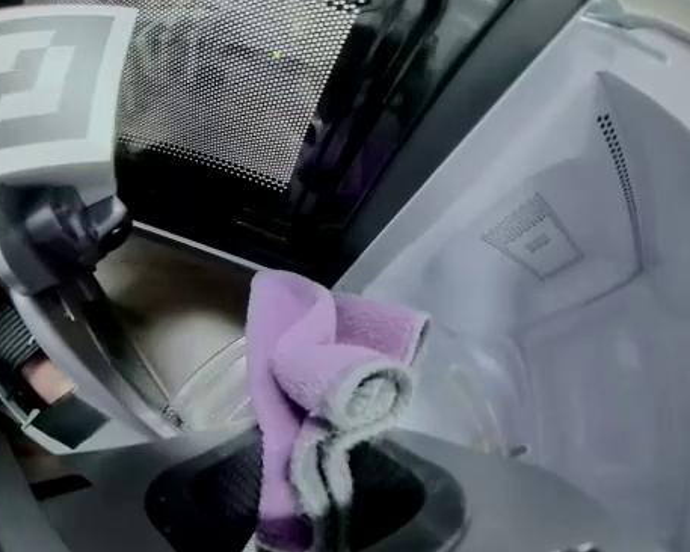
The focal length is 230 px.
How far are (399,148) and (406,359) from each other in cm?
9.2

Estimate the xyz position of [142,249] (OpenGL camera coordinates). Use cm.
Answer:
(-16.8, 2.8, -15.1)

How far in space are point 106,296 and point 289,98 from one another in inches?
7.31

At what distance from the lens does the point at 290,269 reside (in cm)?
17.7

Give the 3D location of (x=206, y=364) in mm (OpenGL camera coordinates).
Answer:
(-98, -61, -136)

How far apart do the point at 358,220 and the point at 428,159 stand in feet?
0.168

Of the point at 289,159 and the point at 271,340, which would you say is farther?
the point at 289,159

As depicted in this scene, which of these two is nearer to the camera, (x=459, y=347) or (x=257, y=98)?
(x=257, y=98)

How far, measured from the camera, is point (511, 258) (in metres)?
0.189

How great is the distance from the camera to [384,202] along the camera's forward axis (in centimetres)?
12.4

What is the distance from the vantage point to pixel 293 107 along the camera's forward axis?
0.099m

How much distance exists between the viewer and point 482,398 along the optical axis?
18.2 cm

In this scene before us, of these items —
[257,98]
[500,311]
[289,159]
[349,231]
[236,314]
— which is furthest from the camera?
[500,311]

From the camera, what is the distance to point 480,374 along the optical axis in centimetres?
19.7

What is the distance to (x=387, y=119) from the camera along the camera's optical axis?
0.305ft

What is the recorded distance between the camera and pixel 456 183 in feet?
0.341

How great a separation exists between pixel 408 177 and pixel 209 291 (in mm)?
162

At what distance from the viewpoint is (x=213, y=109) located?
0.098 meters

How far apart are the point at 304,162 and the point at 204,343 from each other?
5.54 inches

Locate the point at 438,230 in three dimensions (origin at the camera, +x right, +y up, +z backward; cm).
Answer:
(5.1, 2.6, -12.4)

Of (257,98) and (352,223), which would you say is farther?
(352,223)

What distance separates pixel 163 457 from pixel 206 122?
0.511ft

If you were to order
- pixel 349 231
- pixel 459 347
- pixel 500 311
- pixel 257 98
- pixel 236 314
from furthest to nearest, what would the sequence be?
pixel 500 311, pixel 459 347, pixel 236 314, pixel 349 231, pixel 257 98
